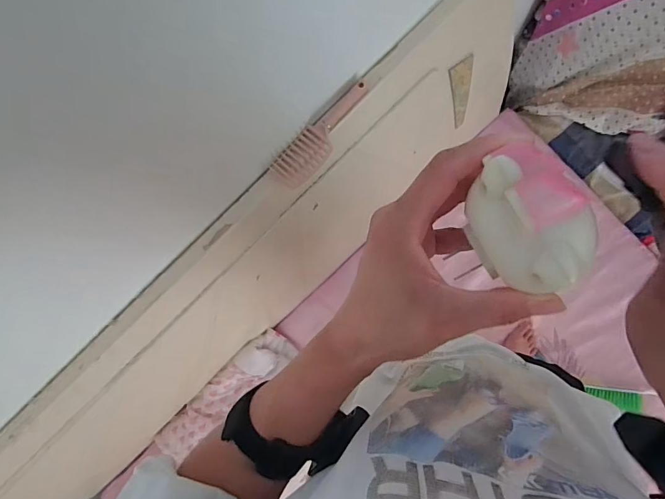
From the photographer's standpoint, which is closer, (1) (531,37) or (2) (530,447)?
(2) (530,447)

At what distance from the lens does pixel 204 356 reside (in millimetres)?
1013

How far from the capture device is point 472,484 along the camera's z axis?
0.214 m

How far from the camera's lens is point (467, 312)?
201 mm

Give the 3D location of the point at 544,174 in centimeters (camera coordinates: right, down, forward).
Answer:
(9.2, -3.3, 17.3)

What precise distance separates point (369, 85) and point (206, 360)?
0.737 meters

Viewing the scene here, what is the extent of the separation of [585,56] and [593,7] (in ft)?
0.397

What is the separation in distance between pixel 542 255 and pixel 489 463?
15.0 cm

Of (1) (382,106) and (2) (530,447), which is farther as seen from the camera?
(1) (382,106)

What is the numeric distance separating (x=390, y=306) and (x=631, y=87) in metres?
1.242

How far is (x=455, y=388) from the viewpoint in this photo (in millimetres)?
323

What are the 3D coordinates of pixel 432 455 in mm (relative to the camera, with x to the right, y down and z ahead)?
(62, 126, 235)

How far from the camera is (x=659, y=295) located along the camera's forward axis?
0.615ft

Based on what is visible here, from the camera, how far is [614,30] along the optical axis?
101.0cm

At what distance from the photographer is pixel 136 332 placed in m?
0.852

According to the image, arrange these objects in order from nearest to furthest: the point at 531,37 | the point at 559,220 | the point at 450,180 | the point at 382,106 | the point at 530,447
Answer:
the point at 559,220, the point at 450,180, the point at 530,447, the point at 382,106, the point at 531,37

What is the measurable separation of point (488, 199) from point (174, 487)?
0.856ft

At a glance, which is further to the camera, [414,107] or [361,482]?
[414,107]

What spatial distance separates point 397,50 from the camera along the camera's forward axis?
80.3cm

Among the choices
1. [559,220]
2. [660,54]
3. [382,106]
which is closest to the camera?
[559,220]

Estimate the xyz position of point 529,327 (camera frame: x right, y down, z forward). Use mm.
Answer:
(612, 242, 1201)

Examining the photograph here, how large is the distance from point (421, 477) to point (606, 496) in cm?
12.1

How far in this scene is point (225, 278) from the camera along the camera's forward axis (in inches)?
35.95
